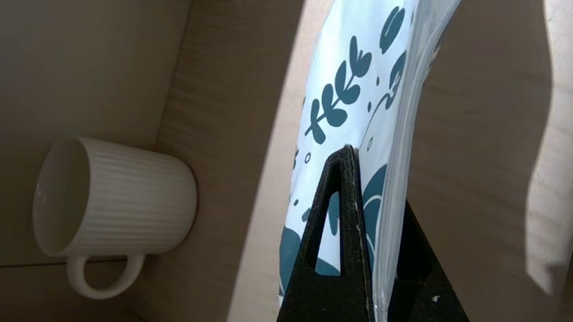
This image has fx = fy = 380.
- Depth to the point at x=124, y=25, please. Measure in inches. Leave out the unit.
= 14
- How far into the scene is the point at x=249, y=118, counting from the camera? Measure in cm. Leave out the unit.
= 33
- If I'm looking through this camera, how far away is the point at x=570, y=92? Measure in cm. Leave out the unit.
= 19
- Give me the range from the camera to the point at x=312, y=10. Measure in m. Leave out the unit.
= 0.31
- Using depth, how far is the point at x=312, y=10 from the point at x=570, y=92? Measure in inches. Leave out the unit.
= 8
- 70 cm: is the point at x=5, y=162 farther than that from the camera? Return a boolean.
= False
